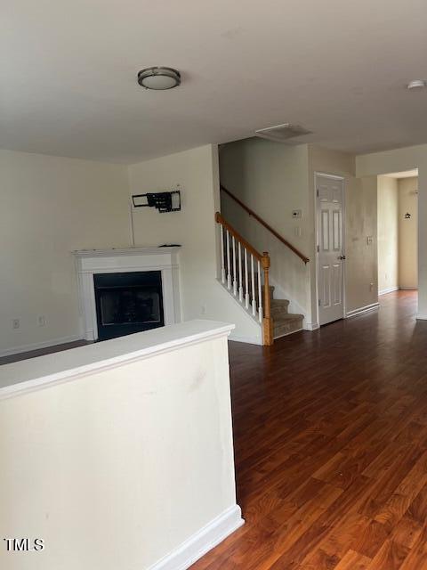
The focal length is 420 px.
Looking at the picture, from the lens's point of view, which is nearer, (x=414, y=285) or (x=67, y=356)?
(x=67, y=356)

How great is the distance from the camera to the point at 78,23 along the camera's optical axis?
2258 mm

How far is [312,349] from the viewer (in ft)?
15.8

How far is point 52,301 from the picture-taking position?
554 cm

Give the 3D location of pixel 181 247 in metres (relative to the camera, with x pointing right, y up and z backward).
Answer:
(-0.44, 0.53, -5.87)

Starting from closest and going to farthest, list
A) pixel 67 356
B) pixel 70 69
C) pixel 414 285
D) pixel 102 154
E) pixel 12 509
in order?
pixel 12 509, pixel 67 356, pixel 70 69, pixel 102 154, pixel 414 285

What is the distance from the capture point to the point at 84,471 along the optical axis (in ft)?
4.36

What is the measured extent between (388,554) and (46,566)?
4.17 feet

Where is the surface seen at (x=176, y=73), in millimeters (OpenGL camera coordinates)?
(-256, 1465, -2922)

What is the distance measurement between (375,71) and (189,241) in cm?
323

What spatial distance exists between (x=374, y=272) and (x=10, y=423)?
7.04 meters

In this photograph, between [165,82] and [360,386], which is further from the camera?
[360,386]

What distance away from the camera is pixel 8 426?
1.15 meters

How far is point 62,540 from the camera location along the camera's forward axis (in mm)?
1284

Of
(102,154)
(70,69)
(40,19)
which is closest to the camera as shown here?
(40,19)

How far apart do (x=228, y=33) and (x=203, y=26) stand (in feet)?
0.56

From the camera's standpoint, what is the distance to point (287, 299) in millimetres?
6035

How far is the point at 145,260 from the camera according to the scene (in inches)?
232

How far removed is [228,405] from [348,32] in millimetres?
2231

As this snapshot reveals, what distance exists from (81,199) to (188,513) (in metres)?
4.95

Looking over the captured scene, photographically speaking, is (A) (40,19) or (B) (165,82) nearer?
(A) (40,19)

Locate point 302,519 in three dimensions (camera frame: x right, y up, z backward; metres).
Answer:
(0.40, -1.05, -1.89)

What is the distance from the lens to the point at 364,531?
179 centimetres
